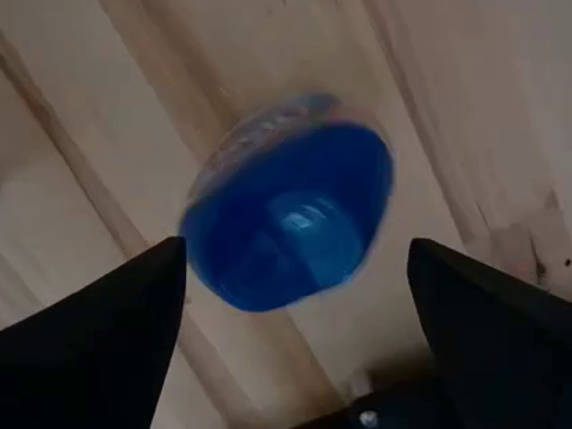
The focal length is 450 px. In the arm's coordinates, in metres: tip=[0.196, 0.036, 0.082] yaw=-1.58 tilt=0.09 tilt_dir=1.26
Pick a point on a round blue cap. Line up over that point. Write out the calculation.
Round blue cap: at (292, 218)
Going straight down, the gripper lands at: (308, 251)
Error right in the image ≈ -0.004 m
Error up in the image ≈ 0.009 m
Image right, in the arm's axes = (cos(yaw), sin(yaw)) = (cos(-1.58), sin(-1.58)) = (-0.009, -1.000)
Image up, in the arm's axes = (-sin(yaw), cos(yaw)) = (1.000, -0.009)
Move = error right * image right + error up * image up = -0.004 * (-0.009, -1.000) + 0.009 * (1.000, -0.009) = (0.009, 0.004) m
Target = tip + move = (0.196, 0.036) + (0.009, 0.004) = (0.205, 0.040) m
Distance to move = sqrt(0.009^2 + 0.004^2) = 0.010 m
Already lined up (within 0.02 m)? 0.010 < 0.02, so yes
